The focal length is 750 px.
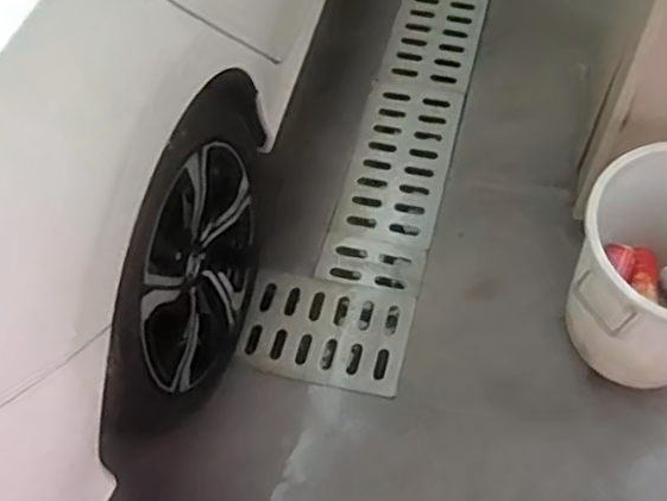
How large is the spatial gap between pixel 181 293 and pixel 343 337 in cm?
45.1

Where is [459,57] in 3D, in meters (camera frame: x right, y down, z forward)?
(0.373, -0.569, 2.211)

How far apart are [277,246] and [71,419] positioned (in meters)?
0.704

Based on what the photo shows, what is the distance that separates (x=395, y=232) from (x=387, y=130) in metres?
0.311

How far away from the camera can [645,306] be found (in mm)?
1263

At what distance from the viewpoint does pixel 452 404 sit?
5.078 ft

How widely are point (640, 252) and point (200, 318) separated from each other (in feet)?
3.229

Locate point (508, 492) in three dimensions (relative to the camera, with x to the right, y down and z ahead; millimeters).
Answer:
(358, 496, 1503)

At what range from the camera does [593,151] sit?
172.1 cm

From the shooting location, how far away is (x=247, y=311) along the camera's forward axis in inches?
69.15

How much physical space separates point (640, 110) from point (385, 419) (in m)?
0.869

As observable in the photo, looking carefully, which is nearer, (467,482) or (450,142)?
(467,482)

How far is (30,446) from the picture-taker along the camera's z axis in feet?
3.779

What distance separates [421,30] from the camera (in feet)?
7.418

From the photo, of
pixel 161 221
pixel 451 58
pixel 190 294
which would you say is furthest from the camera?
pixel 451 58

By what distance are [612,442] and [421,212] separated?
742 mm

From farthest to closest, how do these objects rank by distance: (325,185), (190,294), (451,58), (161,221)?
(451,58) → (325,185) → (190,294) → (161,221)

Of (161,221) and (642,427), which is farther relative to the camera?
(642,427)

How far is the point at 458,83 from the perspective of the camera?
2155 mm

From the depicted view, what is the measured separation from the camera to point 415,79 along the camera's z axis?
7.037ft

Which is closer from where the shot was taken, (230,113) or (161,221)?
(161,221)

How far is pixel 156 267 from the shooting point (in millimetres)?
1290

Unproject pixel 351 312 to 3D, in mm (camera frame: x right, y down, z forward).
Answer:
(43, 145, 1761)
